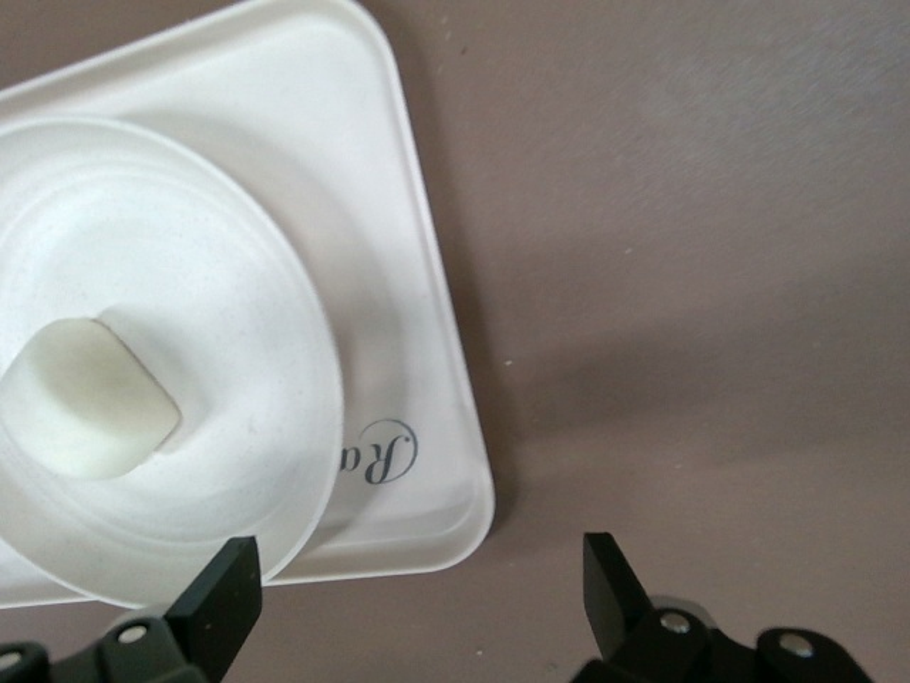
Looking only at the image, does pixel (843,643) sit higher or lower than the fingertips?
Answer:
lower
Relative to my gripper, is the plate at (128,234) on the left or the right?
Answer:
left
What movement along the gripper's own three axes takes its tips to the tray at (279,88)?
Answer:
left 5.3 centimetres, up 14.7 centimetres, forward 5.2 centimetres
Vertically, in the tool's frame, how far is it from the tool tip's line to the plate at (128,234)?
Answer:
up 9.7 centimetres
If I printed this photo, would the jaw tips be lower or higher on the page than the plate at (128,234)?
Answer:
lower
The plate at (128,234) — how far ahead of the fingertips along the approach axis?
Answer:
7.2 centimetres
